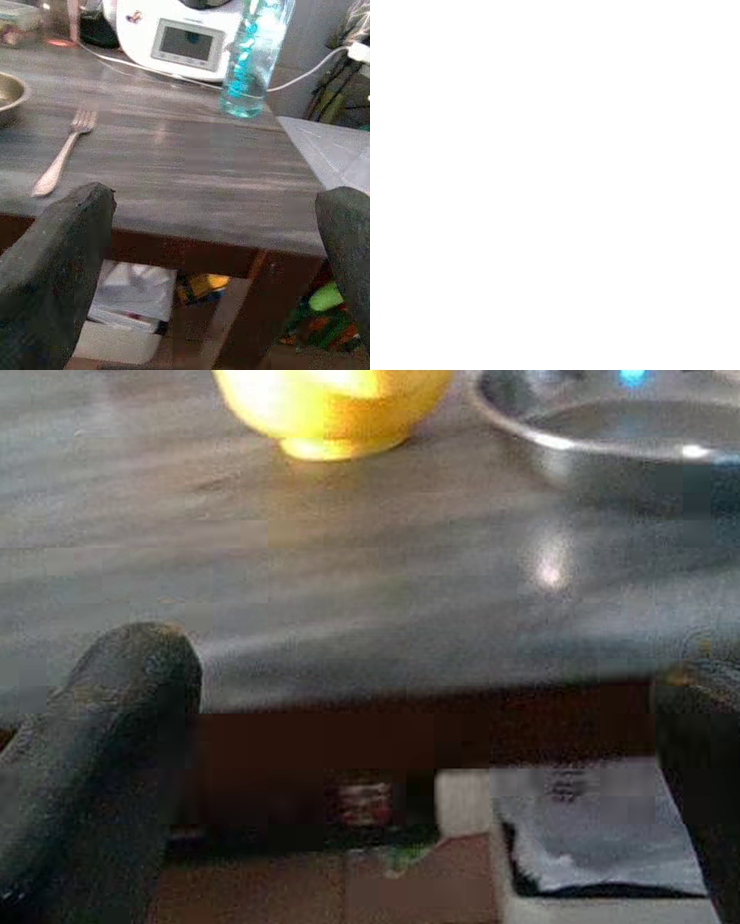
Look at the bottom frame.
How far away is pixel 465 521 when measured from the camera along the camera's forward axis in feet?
0.821

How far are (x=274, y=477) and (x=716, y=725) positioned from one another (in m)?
0.240

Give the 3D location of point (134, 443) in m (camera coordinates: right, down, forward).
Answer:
(-0.115, -0.100, 0.342)

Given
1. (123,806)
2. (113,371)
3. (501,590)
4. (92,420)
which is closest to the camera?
(123,806)

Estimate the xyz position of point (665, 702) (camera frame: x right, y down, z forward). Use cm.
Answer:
(4.2, 0.8, 9.9)

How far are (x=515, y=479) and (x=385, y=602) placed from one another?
9.3 cm

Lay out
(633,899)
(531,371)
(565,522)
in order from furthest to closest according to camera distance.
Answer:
(633,899) → (531,371) → (565,522)

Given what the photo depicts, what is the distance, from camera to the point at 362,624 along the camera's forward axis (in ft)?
0.682

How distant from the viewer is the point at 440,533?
245 millimetres

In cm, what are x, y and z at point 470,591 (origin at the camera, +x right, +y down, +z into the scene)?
(3.1, -1.7, 21.6)

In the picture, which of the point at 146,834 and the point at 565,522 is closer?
the point at 146,834

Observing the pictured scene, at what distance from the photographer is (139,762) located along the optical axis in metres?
0.077

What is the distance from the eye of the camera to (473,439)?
1.004 ft

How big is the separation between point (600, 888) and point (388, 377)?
1.880 feet

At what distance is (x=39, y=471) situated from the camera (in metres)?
0.326

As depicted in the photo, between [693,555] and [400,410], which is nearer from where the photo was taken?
[693,555]

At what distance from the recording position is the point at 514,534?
0.239 m

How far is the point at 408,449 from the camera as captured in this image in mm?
304

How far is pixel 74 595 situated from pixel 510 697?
14.7cm

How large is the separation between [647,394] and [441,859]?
0.774 meters

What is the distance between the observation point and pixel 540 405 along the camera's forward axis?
295 millimetres

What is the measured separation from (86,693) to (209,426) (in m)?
0.302

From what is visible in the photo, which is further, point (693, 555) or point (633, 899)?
point (633, 899)
